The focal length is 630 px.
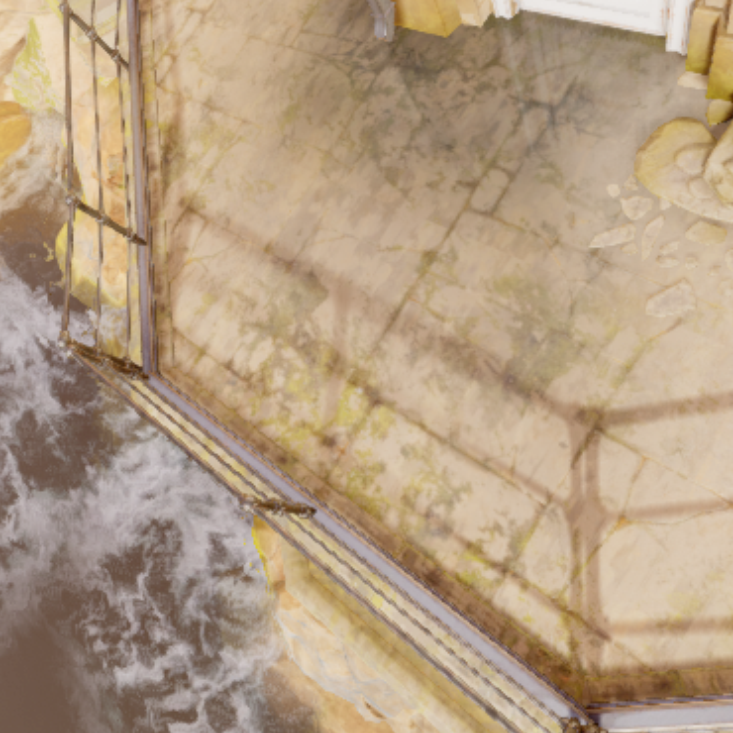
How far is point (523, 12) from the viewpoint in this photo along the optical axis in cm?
502

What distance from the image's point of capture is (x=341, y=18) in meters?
5.66

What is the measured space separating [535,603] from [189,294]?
3.59 metres

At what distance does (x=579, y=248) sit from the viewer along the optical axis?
442 cm

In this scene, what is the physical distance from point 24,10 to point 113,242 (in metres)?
6.63

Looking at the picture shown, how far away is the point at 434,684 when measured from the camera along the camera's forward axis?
930 centimetres

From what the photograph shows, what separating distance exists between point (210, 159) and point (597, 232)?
137 inches

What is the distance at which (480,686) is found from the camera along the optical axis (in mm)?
3958

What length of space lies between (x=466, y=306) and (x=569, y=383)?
863 mm

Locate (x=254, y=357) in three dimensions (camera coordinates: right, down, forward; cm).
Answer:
(-93, -9, 508)

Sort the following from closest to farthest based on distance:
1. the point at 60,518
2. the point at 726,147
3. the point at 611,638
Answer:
the point at 611,638
the point at 726,147
the point at 60,518

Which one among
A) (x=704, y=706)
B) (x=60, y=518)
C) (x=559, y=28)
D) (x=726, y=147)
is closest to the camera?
(x=704, y=706)

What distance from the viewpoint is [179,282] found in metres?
5.54

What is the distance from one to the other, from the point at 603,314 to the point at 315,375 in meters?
2.03

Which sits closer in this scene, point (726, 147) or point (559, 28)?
point (726, 147)

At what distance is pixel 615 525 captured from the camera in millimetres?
3963

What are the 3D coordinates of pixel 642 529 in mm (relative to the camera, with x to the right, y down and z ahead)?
(1547, 915, 3915)

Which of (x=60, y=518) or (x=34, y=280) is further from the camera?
(x=34, y=280)

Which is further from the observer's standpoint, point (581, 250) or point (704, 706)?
point (581, 250)

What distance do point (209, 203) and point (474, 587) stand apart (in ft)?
12.7

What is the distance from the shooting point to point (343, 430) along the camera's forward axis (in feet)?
15.3

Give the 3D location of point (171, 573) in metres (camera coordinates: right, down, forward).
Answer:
(-4.67, 4.84, 14.86)

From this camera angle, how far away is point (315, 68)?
5621 millimetres
